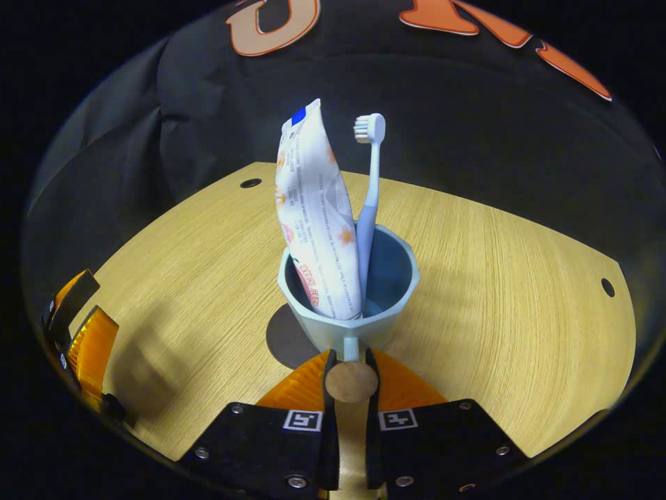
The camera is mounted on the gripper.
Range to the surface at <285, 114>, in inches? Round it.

Depth: 17 inches.

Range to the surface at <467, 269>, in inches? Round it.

Depth: 9 inches.

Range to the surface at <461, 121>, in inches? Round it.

Depth: 10 inches.

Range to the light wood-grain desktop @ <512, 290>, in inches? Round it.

Depth: 8 inches.

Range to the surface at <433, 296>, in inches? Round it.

Depth: 8 inches.

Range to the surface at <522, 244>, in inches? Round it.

Depth: 10 inches.

